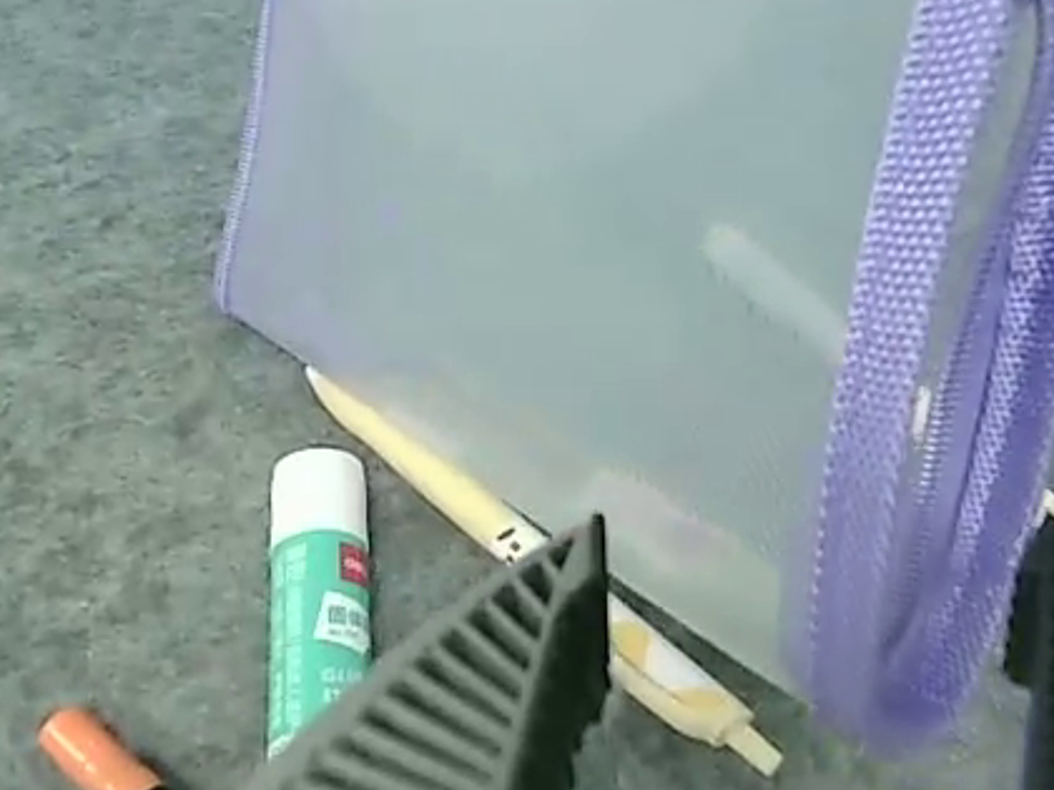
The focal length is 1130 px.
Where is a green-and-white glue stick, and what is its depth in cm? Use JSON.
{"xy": [319, 643], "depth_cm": 21.8}
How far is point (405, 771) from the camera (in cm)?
8.8
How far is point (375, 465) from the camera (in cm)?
26.4
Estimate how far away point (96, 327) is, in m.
0.28
